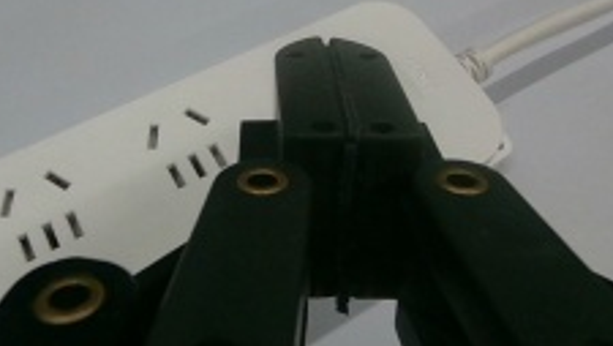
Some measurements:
Quick one: depth of the surface at column 83, row 14?
A. 22 cm
B. 15 cm
C. 33 cm
D. 10 cm
Answer:
A
what is distance between the surface at column 186, row 276 and the power strip @ column 44, row 211
A. 17 cm
B. 29 cm
C. 11 cm
D. 6 cm
Answer:
C
Find the distance between the surface at column 39, row 69 and the surface at column 519, row 208.
A. 102 cm
B. 33 cm
C. 58 cm
D. 19 cm
Answer:
D
Please compare the power strip @ column 44, row 211 and the surface at column 568, row 303 and say which is nearer to the camera.
A. the power strip @ column 44, row 211
B. the surface at column 568, row 303
Answer:
B
What's the straight distance from the surface at column 61, row 72 over to the surface at column 83, row 14 (centimeters)? No need to be exact.
Answer:
3 cm
Between the surface at column 36, row 47 and the surface at column 568, row 303, what's the distance?
A. 42 cm
B. 179 cm
C. 87 cm
D. 21 cm
Answer:
D
